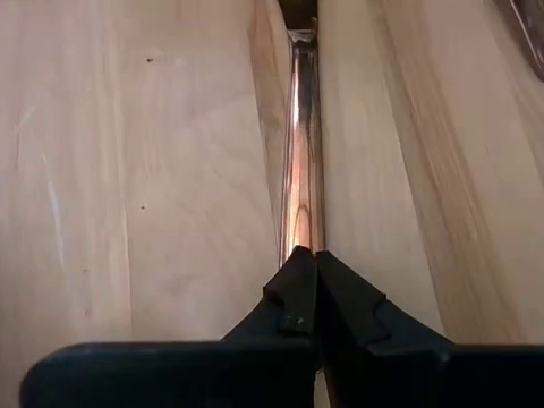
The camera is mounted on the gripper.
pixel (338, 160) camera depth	11.4 centimeters
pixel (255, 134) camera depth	11.6 centimeters
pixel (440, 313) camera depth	10.3 centimeters
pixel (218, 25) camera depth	12.5 centimeters
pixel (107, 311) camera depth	10.6 centimeters
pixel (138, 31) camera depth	12.3 centimeters
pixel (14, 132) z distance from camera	11.6 centimeters
